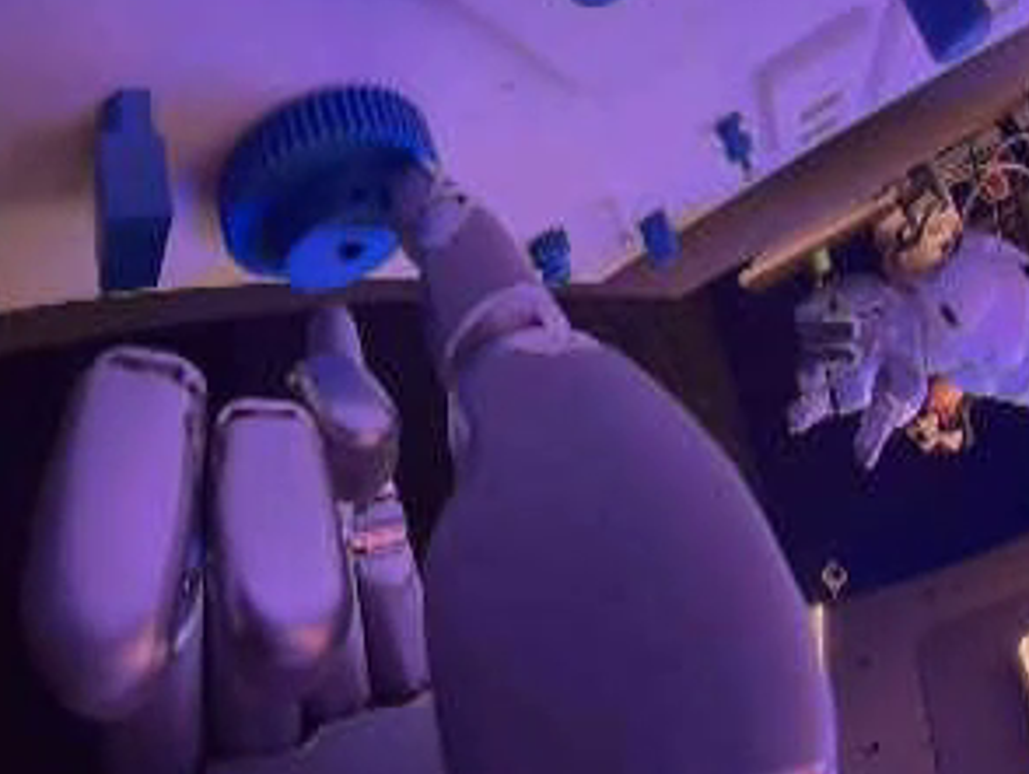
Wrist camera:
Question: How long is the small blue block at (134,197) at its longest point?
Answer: 3.1cm

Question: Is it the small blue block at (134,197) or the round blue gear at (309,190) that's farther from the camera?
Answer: the round blue gear

